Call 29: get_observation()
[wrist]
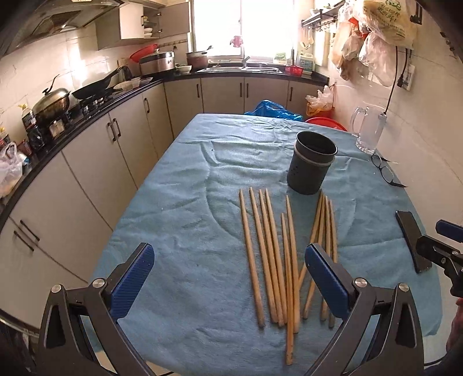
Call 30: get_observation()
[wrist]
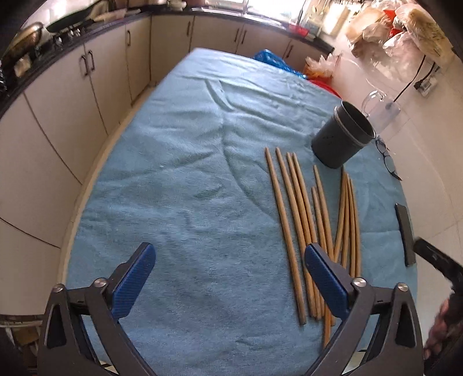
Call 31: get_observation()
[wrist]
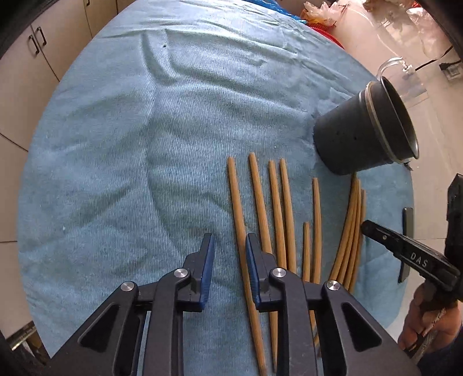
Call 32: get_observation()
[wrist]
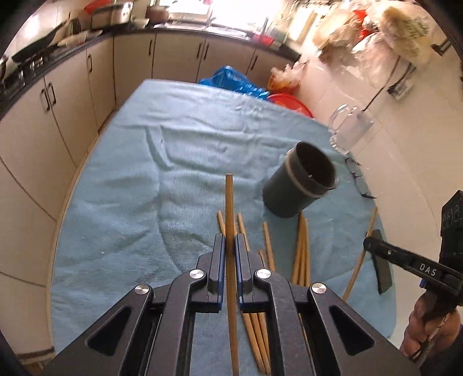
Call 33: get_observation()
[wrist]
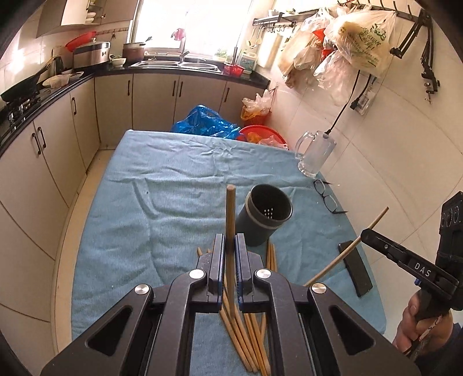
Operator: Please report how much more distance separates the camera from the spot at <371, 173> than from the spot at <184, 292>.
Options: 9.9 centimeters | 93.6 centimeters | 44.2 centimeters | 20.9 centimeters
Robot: 44.2 centimeters
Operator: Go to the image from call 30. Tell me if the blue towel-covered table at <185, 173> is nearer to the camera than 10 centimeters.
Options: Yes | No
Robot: No
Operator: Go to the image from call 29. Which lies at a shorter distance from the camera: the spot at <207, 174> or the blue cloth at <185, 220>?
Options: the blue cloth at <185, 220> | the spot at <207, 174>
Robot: the blue cloth at <185, 220>
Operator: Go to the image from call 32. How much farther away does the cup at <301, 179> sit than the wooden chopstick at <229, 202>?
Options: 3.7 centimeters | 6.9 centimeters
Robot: 6.9 centimeters
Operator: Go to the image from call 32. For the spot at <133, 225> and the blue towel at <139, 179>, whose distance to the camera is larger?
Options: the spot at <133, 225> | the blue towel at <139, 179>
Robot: the blue towel at <139, 179>
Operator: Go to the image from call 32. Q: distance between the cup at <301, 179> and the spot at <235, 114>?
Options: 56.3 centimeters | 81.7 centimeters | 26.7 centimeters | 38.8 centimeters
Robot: 26.7 centimeters
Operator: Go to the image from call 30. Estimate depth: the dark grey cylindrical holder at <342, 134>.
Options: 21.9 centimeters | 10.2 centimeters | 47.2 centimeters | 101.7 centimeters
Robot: 21.9 centimeters
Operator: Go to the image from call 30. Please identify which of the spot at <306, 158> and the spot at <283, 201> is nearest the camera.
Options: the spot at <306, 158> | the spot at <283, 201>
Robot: the spot at <283, 201>
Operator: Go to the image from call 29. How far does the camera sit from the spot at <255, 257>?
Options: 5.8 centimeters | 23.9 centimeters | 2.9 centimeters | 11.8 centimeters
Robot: 23.9 centimeters
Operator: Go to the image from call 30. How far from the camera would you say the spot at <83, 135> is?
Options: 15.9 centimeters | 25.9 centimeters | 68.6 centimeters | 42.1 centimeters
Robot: 68.6 centimeters
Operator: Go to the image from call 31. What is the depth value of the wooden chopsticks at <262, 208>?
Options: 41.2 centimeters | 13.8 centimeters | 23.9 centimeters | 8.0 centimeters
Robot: 13.8 centimeters
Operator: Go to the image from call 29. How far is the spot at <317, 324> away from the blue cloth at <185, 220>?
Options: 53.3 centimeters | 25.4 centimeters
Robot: 25.4 centimeters
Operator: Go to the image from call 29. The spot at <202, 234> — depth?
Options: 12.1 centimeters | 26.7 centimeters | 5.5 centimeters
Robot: 26.7 centimeters
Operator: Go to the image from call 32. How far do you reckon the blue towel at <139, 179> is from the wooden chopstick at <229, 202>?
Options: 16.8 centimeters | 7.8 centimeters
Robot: 16.8 centimeters
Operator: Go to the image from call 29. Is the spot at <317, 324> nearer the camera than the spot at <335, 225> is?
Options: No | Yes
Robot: Yes
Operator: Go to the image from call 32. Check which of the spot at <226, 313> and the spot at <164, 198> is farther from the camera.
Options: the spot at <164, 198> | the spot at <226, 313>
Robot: the spot at <164, 198>
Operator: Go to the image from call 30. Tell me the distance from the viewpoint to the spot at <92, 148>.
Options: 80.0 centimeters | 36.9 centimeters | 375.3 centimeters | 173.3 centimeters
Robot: 80.0 centimeters
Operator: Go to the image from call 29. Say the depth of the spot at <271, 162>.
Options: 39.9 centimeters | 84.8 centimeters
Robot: 39.9 centimeters
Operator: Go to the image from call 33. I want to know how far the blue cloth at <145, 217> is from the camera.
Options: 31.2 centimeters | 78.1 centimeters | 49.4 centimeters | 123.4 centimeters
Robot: 31.2 centimeters
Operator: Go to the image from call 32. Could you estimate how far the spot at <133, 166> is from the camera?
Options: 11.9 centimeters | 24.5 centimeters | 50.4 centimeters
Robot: 24.5 centimeters
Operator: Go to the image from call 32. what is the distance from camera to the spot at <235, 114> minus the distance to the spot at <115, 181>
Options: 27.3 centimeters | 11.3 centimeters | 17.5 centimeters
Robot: 17.5 centimeters
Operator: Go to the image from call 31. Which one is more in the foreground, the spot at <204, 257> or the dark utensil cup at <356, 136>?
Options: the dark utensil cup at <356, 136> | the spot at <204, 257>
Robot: the spot at <204, 257>
